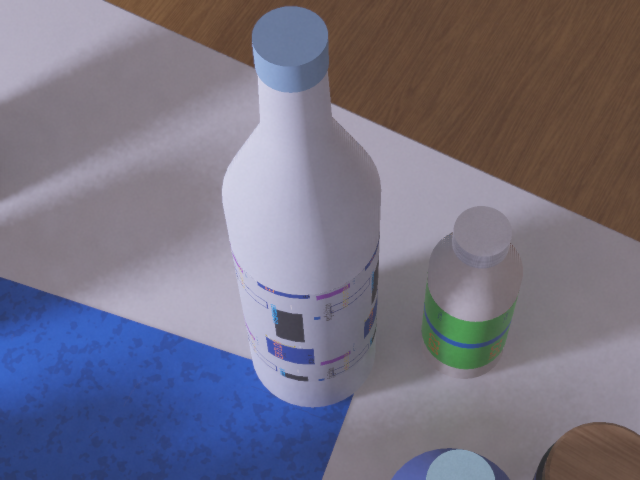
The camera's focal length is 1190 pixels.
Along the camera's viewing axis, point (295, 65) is 46.0 cm out.
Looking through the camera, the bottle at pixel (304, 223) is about 53.6 cm away.
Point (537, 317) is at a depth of 73.7 cm.
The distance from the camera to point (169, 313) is 74.5 cm.
